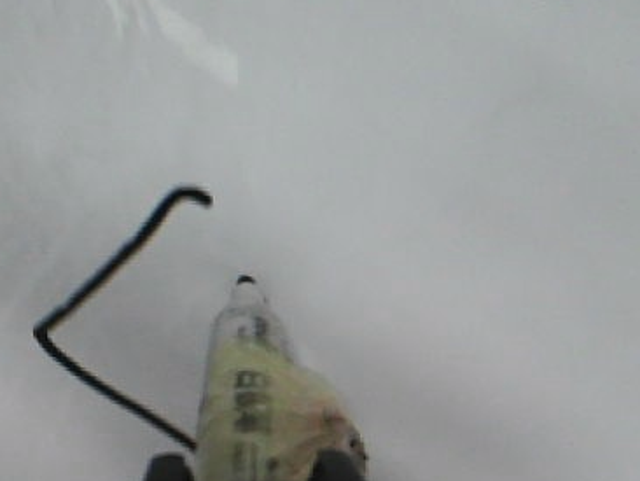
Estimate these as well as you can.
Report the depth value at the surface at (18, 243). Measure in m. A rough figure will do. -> I'd say 0.22 m.
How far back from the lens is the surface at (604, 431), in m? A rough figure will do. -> Estimated at 0.17 m.
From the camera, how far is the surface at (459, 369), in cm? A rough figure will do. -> I'd estimate 18 cm.
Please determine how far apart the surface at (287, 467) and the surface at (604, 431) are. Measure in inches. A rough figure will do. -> Approximately 3 in.
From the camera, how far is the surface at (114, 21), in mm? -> The surface at (114, 21) sits about 209 mm away.
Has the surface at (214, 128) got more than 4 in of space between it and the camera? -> Yep
